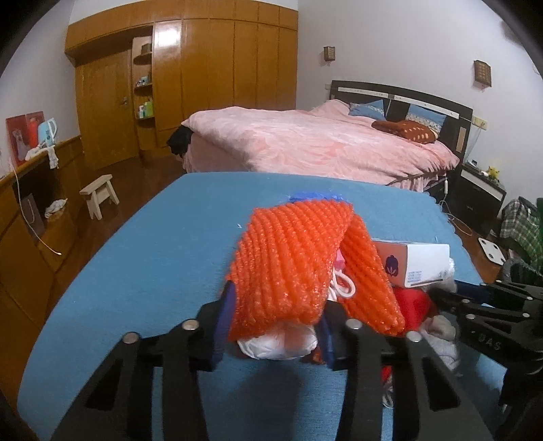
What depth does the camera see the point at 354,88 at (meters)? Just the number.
2.040
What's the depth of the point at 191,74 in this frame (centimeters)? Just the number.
205.1
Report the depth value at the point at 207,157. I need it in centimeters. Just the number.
101.5
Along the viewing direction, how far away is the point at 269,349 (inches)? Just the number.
4.4
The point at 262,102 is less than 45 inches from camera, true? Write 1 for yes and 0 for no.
0
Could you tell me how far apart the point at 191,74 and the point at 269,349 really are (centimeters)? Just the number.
310.9
